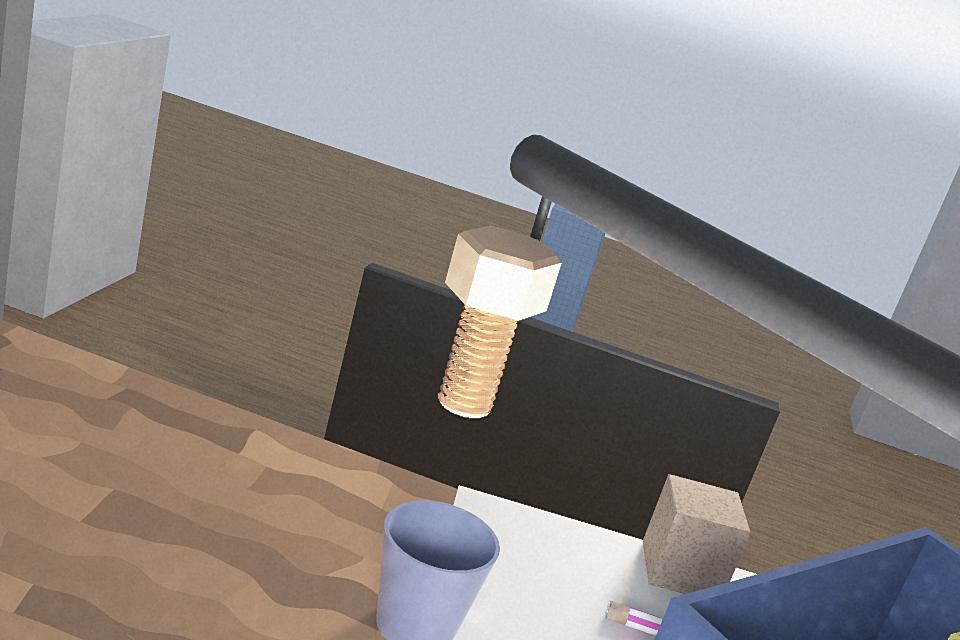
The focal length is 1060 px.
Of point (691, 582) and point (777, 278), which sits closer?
point (777, 278)

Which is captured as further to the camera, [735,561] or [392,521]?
[735,561]

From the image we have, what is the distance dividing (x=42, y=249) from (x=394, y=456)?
130.5 cm

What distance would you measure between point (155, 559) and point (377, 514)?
0.191m

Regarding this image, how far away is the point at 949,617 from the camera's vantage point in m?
0.824

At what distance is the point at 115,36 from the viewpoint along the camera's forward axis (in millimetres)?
2944

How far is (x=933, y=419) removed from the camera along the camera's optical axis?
0.154m

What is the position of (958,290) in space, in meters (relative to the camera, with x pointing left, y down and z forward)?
(-1.610, -0.099, 3.566)

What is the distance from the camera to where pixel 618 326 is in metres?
4.183

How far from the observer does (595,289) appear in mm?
4520

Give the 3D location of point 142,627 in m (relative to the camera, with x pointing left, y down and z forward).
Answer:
(0.219, 0.200, 0.689)

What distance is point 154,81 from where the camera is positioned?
3.166m

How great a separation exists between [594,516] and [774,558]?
0.879 meters

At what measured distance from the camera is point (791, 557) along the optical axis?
289.6 cm

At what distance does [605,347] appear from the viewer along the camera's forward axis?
211.5 cm

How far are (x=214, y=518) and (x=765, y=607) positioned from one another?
0.411 meters

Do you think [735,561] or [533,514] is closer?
[735,561]
